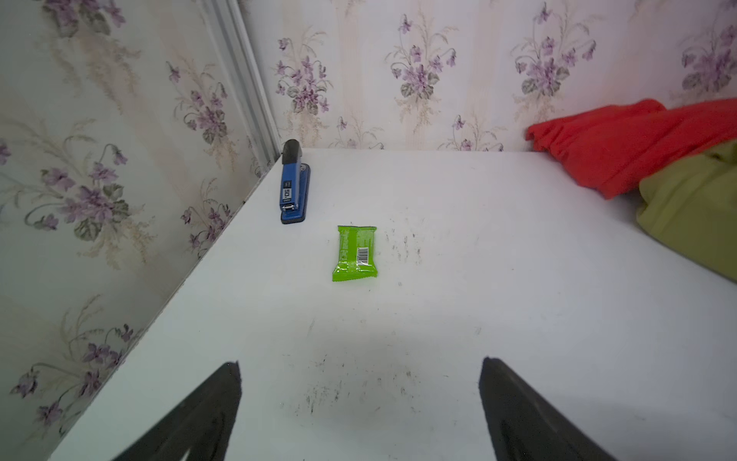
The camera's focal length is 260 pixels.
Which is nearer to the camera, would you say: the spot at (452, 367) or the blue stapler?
spot at (452, 367)
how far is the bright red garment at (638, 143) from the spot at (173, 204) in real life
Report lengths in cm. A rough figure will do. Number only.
65
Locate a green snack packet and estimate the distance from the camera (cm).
(355, 254), 32cm
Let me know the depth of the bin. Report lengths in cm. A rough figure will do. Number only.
Not in the image
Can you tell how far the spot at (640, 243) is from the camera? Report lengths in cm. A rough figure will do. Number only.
31
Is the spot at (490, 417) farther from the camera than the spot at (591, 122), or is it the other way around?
spot at (591, 122)
